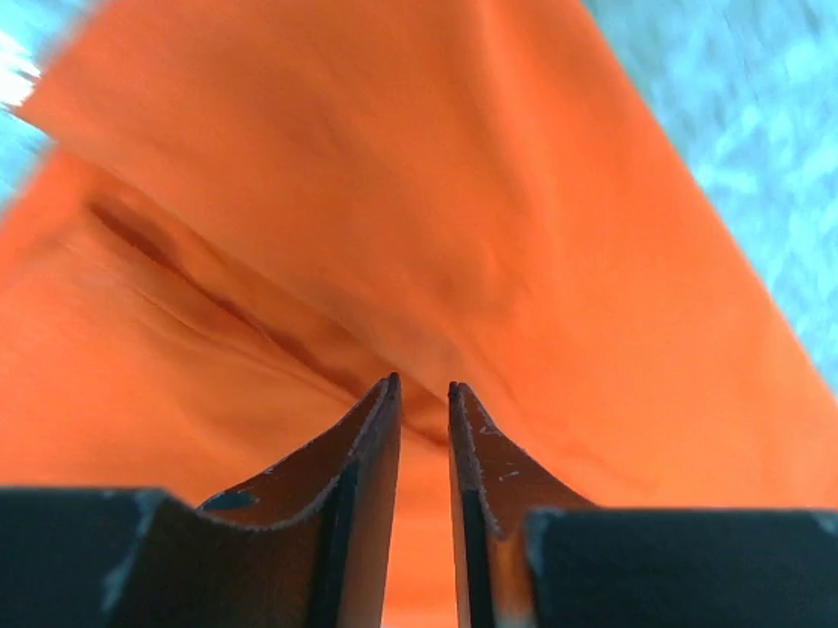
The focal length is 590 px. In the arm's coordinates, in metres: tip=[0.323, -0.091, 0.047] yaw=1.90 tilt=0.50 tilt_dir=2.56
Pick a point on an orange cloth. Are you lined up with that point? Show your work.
Orange cloth: at (330, 174)
Going straight down, the gripper lands at: (384, 326)
Error right in the picture ≈ -0.011 m
Error up in the picture ≈ 0.047 m
Picture right, in the arm's axes = (cos(yaw), sin(yaw)) = (cos(1.90), sin(1.90)) = (-0.323, 0.946)
Picture up, in the arm's axes = (-sin(yaw), cos(yaw)) = (-0.946, -0.323)
Move = error right × picture right + error up × picture up = -0.011 × (-0.323, 0.946) + 0.047 × (-0.946, -0.323) = (-0.041, -0.026) m
Goal = tip + move = (0.323, -0.091) + (-0.041, -0.026) = (0.282, -0.117) m
Length of the move = √((-0.041)² + (-0.026)²) = 0.049 m
Lined up (within 0.02 m)? 0.049 ≥ 0.02, so no
